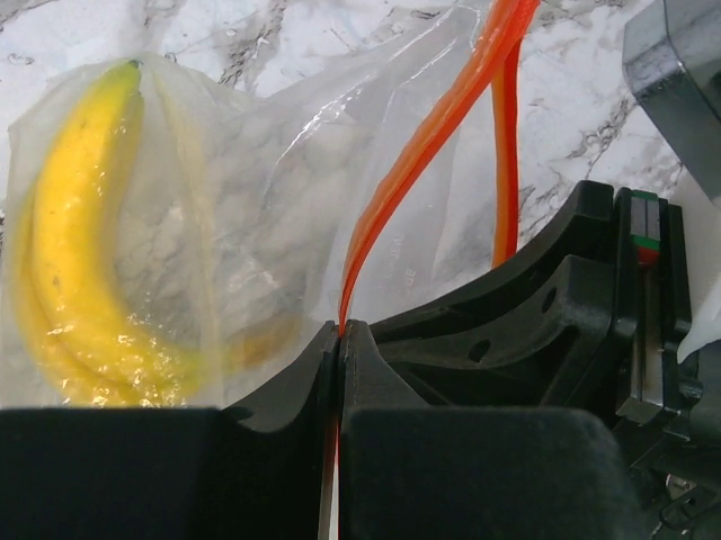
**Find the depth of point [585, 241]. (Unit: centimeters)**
13.3 cm.

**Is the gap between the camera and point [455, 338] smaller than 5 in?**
Nope.

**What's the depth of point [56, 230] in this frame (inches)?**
8.8 in.

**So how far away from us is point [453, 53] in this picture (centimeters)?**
32.2 cm.

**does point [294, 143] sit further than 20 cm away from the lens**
Yep.

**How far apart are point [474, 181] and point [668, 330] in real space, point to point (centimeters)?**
23.2 cm.

